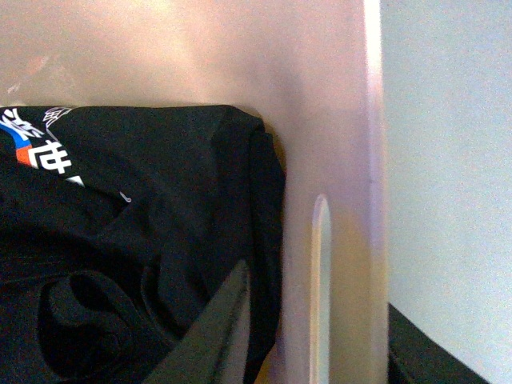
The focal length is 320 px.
For the garment at (x=152, y=199), what's the left/right correction for the gripper, in cm? Tell me briefly.
About 7.8 centimeters to the left, I think.
Tell me how much farther the gripper must advance to line up with the garment at (x=152, y=199). Answer in cm. Tell me briefly.
About 10.8 centimeters.
